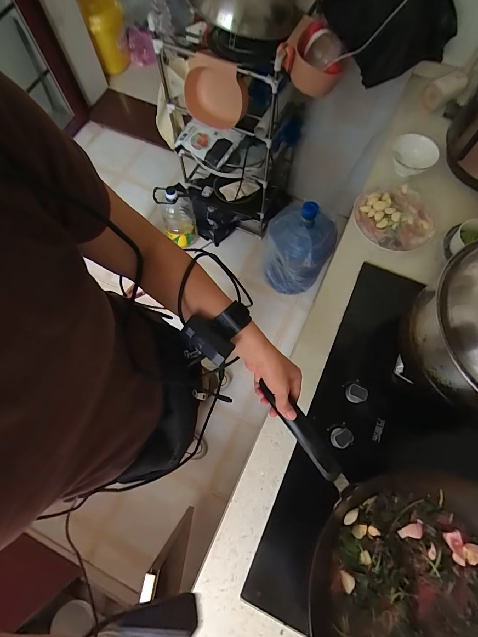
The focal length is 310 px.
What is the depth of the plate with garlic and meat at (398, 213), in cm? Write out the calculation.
Edge pixels: (353, 218), (432, 218)
Actual size ≈ 19.8 cm
Size in pixels = 432 - 353 = 79 px
Depth = focal length × actual size / size in pixels = 310 × 19.8 / 79 = 77.7 cm
